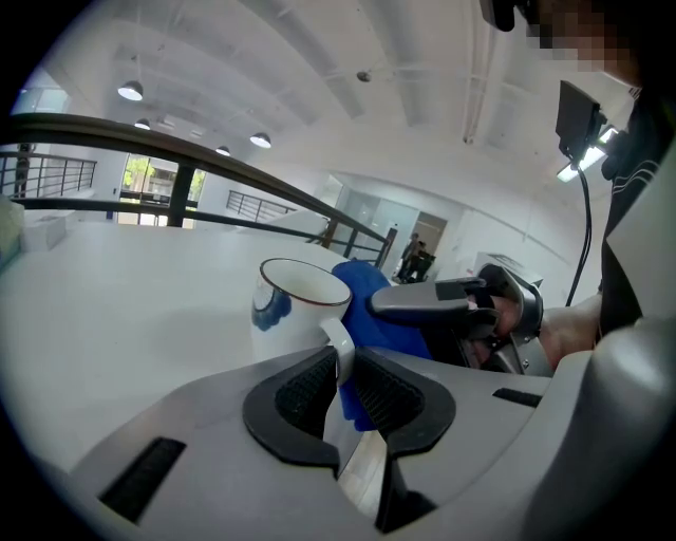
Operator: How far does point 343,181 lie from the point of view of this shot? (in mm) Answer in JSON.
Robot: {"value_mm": 4622}
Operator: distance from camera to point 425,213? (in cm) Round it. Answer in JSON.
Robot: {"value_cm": 450}
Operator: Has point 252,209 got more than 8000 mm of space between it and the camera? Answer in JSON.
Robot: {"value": false}
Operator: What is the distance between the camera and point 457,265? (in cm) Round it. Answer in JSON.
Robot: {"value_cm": 256}
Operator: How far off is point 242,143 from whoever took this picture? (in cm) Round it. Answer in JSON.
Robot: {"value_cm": 450}
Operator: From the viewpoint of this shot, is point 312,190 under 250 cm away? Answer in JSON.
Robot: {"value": false}
